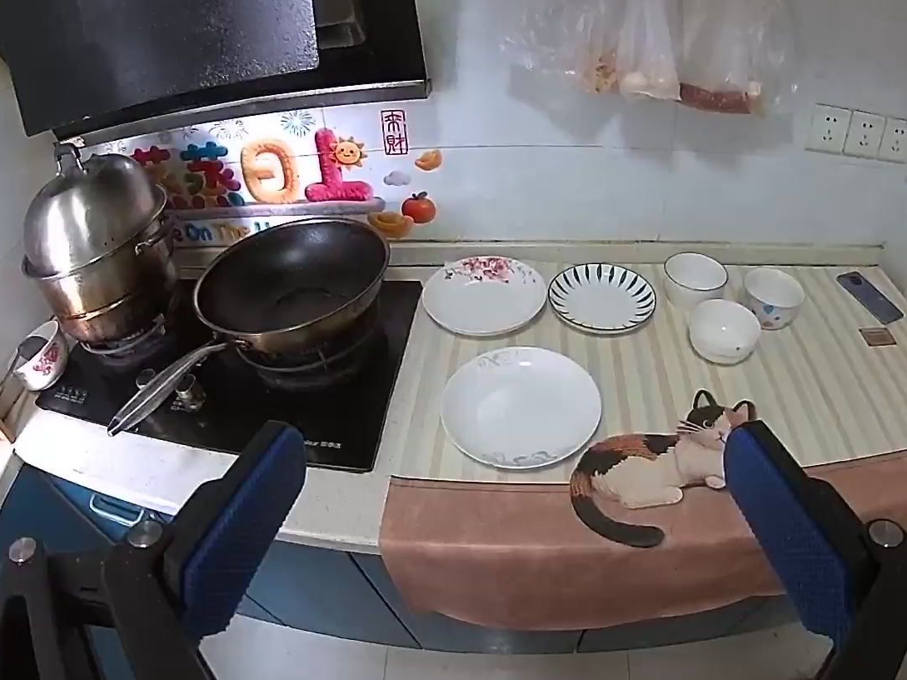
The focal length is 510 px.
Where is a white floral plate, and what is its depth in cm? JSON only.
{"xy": [520, 408], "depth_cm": 67.0}
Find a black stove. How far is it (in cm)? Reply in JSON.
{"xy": [340, 416], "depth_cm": 65.3}
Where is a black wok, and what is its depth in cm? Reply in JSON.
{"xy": [289, 288], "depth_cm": 77.8}
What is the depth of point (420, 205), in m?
0.901
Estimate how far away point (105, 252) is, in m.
0.595
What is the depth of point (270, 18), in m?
0.492
